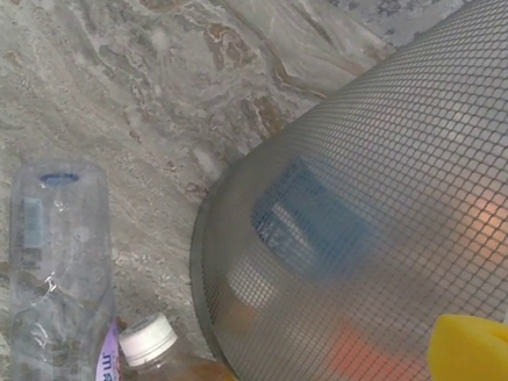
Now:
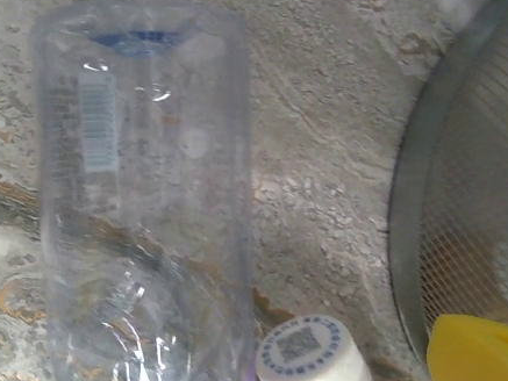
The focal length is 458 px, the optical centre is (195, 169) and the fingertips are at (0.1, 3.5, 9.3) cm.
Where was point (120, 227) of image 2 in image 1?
[42, 278]
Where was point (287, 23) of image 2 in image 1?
[128, 177]
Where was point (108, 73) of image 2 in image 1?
[39, 198]
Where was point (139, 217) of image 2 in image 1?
[53, 273]
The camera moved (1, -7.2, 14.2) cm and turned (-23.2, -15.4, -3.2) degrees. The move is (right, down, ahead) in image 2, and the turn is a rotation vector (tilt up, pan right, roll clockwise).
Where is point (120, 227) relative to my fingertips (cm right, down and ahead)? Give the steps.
In image 1: (42, 278)
Lens distortion: small
With the camera's turn undone = (42, 278) rotated by (23.2, 15.4, 3.2) degrees = (172, 83)
Parallax in y = 83 - 227 = -144 px
Pixels from centre = 83 - 169 = -86 px
Depth = (focal length × move down - pixels from centre × move ahead) / parallax = (458 × (-7.2) - (-86) × 14.2) / (-144) = (-3297.6 - (-1221.2)) / (-144) = -2076.4 / (-144) = 14.4 cm
Right of the camera = (x - centre x) × depth / focal length = (120 - 195) × 14.4 / 458 = -2.4 cm
Down from the camera = (y - centre y) × depth / focal length = (227 - 169) × 14.4 / 458 = 1.8 cm
Offset = (right, down, depth) - fingertips = (-2.4, 1.8, 14.4) - (0.1, 3.5, 9.3) = (-2.5, -1.7, 5.1) cm
Is that point where the fingertips would close? no
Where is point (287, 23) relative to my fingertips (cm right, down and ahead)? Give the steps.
In image 1: (128, 177)
Lens distortion: small
With the camera's turn undone = (128, 177) rotated by (23.2, 15.4, 3.2) degrees = (258, -19)
Parallax in y = -19 - 23 = -42 px
Pixels from centre = -19 - 169 = -188 px
Depth = (focal length × move down - pixels from centre × move ahead) / parallax = (458 × (-7.2) - (-188) × 14.2) / (-42) = (-3297.6 - (-2669.6)) / (-42) = -628 / (-42) = 15.0 cm
Right of the camera = (x - centre x) × depth / focal length = (287 - 195) × 15.0 / 458 = 3.0 cm
Down from the camera = (y - centre y) × depth / focal length = (23 - 169) × 15.0 / 458 = -4.8 cm
Offset = (right, down, depth) - fingertips = (3.0, -4.8, 15.0) - (0.1, 3.5, 9.3) = (2.9, -8.3, 5.7) cm
Is that point where the fingertips would close? no
